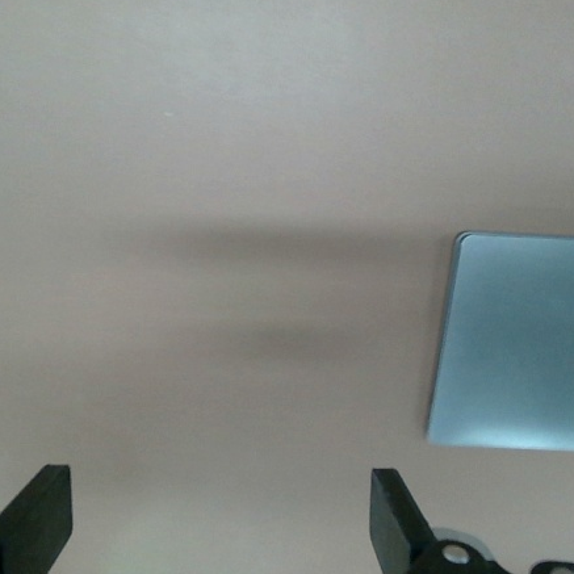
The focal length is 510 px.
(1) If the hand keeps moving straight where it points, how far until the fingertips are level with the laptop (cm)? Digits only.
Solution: 30.4
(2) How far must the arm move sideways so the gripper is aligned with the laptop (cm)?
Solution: right by 29.0
